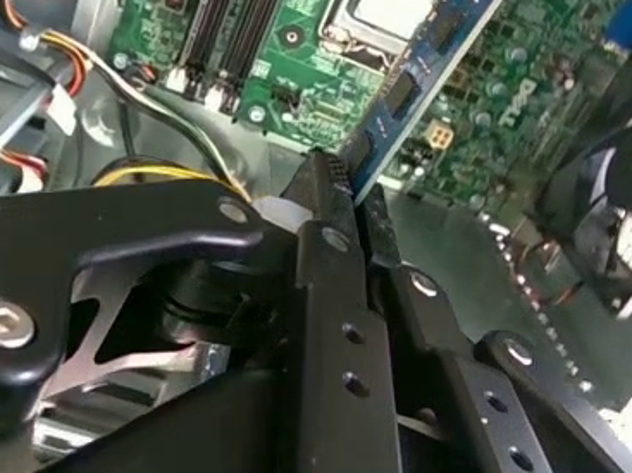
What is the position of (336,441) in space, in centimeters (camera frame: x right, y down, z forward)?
(0.2, 2.3, 7.5)

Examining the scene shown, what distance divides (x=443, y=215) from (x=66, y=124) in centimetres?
20.7

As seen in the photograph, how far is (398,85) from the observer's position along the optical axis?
165 millimetres

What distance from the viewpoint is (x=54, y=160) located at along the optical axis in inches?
14.29

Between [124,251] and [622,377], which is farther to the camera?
[622,377]

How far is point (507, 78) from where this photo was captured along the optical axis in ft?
1.153

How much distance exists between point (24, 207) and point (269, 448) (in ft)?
0.152

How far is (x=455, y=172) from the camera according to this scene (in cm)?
37.6

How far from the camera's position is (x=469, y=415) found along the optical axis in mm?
91

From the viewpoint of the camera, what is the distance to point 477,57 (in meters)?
0.344

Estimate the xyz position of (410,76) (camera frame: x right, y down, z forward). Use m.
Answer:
(0.022, -0.038, 0.162)

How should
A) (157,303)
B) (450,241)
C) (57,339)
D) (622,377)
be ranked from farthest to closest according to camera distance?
(450,241)
(622,377)
(157,303)
(57,339)

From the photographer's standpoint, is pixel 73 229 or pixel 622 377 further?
pixel 622 377

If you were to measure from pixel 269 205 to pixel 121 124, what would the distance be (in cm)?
24.5

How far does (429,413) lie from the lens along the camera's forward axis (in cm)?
10.0

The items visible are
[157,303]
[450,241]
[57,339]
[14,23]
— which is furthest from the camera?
[450,241]

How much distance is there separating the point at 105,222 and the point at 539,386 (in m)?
0.074

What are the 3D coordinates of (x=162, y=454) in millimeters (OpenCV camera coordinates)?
(-16, 23, 72)

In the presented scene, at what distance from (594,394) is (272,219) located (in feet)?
0.641

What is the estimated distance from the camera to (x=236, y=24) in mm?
324

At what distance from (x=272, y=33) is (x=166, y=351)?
25.2cm

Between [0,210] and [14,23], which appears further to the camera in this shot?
[14,23]

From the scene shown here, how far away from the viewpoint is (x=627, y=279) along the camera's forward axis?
255 millimetres
